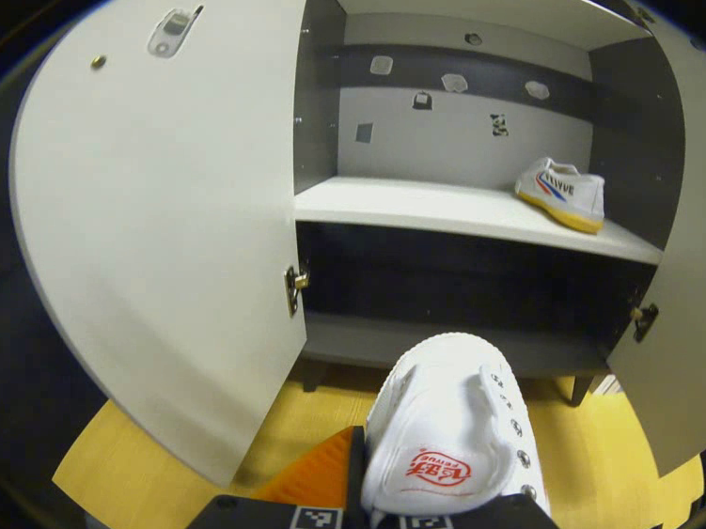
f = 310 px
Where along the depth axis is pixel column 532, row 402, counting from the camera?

Pixel column 532, row 402 sits about 38.8 centimeters away.

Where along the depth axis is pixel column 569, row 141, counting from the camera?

Pixel column 569, row 141 sits about 41.4 centimeters away.

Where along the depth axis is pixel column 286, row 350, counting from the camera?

Pixel column 286, row 350 sits about 33.1 centimeters away.

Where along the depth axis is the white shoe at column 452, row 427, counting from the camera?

The white shoe at column 452, row 427 sits about 9.9 centimeters away.

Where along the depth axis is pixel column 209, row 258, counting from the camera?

Pixel column 209, row 258 sits about 19.3 centimeters away.

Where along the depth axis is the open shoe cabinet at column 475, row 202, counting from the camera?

The open shoe cabinet at column 475, row 202 sits about 35.2 centimeters away.

